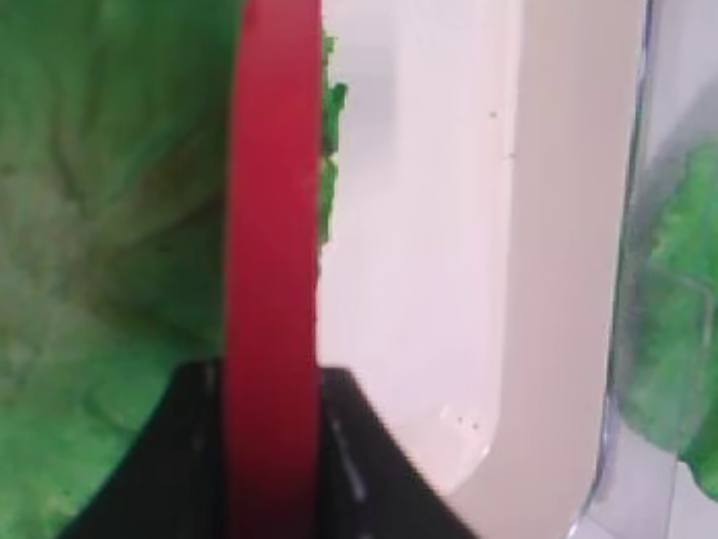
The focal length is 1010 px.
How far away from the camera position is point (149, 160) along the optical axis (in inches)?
6.04

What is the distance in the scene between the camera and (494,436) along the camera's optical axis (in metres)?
0.255

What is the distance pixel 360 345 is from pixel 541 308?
44mm

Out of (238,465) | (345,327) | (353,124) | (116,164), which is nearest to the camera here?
(238,465)

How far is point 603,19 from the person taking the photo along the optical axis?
7.82 inches

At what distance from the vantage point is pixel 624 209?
21.4 centimetres

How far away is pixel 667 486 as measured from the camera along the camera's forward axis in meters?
0.261

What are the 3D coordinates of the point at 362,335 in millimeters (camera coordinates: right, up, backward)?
(1, -14, -218)

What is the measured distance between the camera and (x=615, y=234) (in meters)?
0.217

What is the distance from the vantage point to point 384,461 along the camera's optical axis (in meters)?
0.095

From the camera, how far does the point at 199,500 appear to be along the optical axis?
0.087 metres

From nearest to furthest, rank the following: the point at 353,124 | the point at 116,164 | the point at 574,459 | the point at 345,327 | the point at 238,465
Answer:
the point at 238,465 < the point at 116,164 < the point at 353,124 < the point at 345,327 < the point at 574,459

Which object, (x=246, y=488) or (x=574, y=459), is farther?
(x=574, y=459)

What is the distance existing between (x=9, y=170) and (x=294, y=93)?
0.065 metres

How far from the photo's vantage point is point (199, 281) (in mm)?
168

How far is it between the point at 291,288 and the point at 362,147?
109 millimetres

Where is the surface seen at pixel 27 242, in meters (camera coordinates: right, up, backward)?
(-0.050, 0.004, -0.148)

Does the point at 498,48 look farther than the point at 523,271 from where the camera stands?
No

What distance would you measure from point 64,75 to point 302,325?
7.0cm

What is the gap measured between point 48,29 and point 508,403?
0.503 ft

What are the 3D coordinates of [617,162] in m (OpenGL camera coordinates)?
(0.052, 0.022, -0.210)

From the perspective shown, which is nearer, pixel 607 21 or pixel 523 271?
pixel 607 21

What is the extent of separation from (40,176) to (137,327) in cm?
3.3
